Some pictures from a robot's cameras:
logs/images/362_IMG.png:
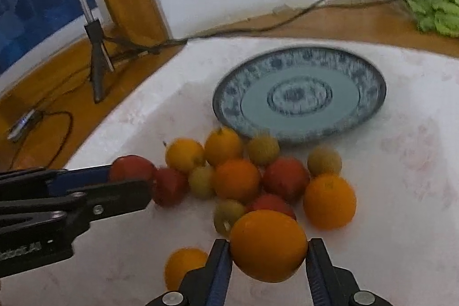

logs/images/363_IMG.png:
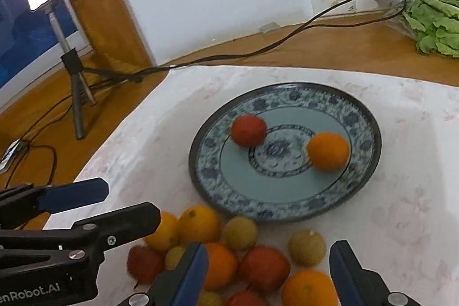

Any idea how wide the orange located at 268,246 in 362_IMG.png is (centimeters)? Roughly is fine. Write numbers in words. three centimetres
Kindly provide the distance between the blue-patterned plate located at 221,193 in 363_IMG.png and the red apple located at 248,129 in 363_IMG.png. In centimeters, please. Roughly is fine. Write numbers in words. six centimetres
